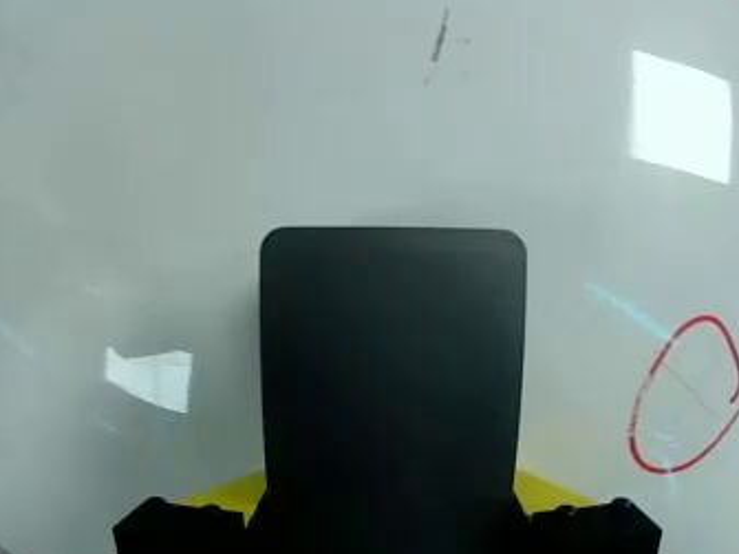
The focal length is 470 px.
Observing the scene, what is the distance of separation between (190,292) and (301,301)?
0.057m

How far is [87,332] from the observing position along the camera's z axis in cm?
13.2

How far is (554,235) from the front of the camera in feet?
0.352

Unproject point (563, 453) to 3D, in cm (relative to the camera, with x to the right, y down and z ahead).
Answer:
(5.0, 4.5, 10.7)

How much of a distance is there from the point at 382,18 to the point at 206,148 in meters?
0.061

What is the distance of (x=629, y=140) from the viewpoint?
10.3 centimetres

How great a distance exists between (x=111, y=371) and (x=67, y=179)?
0.221 feet

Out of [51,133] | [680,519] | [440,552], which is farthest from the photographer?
[51,133]

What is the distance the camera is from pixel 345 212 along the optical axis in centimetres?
11.6

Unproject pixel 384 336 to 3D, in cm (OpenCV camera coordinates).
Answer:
(0.3, 1.0, 8.1)

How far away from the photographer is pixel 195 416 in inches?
4.93

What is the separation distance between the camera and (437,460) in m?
0.080

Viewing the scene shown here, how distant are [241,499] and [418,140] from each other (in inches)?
3.65

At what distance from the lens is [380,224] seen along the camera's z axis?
11.5cm

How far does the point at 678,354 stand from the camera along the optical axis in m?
0.101

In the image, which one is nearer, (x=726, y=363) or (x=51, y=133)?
(x=726, y=363)

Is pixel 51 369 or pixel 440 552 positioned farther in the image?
pixel 51 369

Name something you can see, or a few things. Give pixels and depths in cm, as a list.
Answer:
- eraser (389, 433): 8.1 cm
